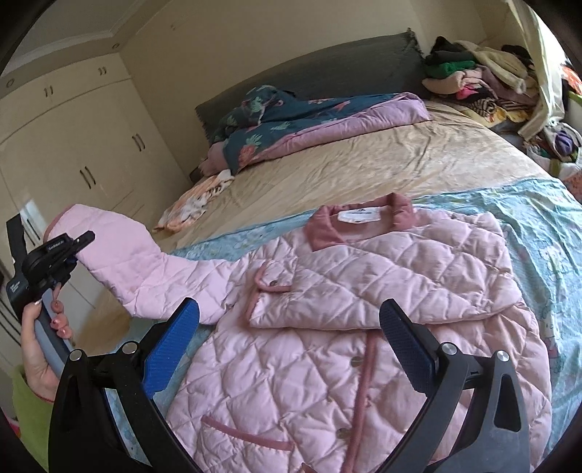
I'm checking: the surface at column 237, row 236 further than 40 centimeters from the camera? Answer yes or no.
Yes.
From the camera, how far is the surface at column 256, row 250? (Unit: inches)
That's 20.9 inches.
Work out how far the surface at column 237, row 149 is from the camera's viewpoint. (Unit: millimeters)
It's roughly 1271 millimeters from the lens.
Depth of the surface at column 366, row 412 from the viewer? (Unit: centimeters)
18.5 centimeters from the camera.
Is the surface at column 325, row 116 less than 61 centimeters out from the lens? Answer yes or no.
No.
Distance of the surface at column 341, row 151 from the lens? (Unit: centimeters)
It's 93.8 centimeters away.
